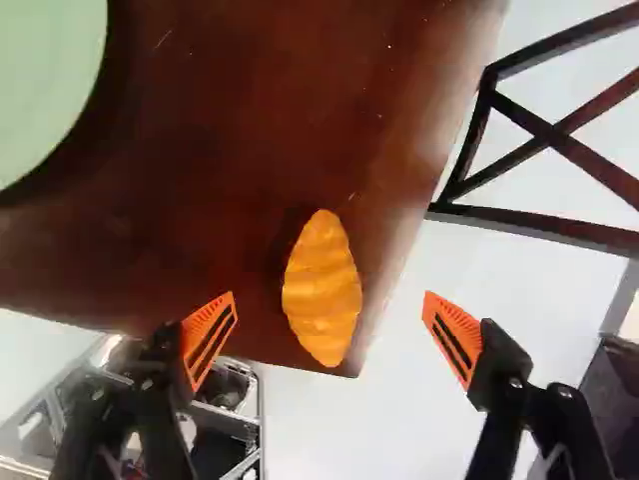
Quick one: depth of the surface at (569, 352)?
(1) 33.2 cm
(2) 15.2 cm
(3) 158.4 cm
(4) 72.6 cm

(3) 158.4 cm

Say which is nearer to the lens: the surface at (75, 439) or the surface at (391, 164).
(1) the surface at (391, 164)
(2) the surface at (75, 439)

(2) the surface at (75, 439)

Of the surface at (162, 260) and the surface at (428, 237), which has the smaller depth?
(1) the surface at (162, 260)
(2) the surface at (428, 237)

(1) the surface at (162, 260)

